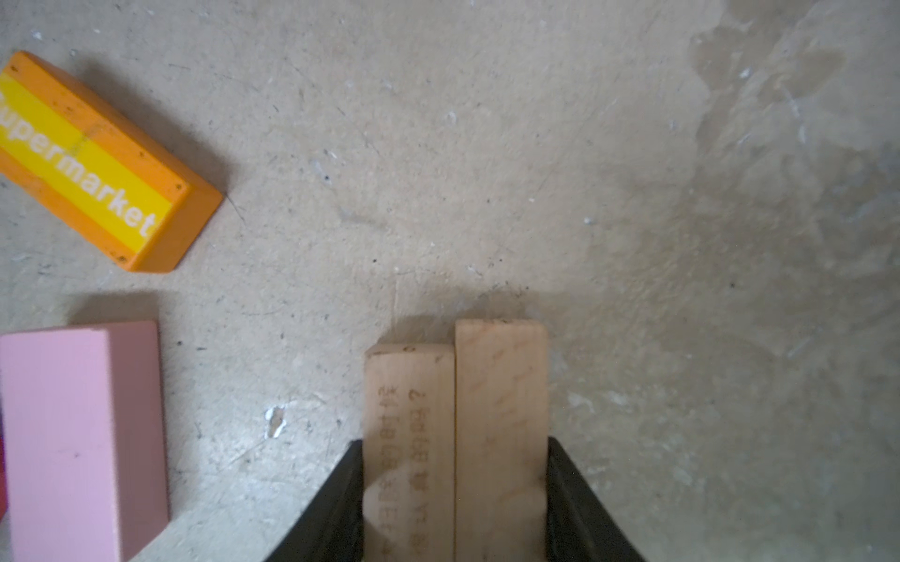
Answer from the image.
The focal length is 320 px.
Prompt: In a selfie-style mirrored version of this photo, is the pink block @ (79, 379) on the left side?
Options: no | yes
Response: no

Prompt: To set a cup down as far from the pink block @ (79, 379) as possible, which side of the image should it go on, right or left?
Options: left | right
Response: right

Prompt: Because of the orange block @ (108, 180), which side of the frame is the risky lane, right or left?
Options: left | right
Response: left

